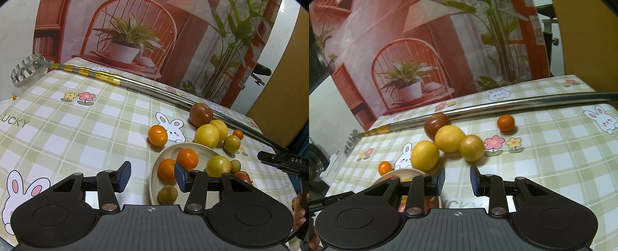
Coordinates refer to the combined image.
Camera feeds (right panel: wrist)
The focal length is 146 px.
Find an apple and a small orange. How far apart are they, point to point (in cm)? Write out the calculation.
Apple: at (436, 123), depth ≈ 31.2 cm
Small orange: at (505, 123), depth ≈ 27.4 cm
Difference across the image ≈ 13.9 cm
Depth difference = 31.2 - 27.4 = 3.8 cm
Total distance = √(difference across the image² + depth difference²) = √(13.9² + 3.8²) = 14.4 cm
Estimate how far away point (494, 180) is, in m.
0.096
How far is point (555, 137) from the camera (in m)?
0.228
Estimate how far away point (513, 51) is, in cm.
52.9
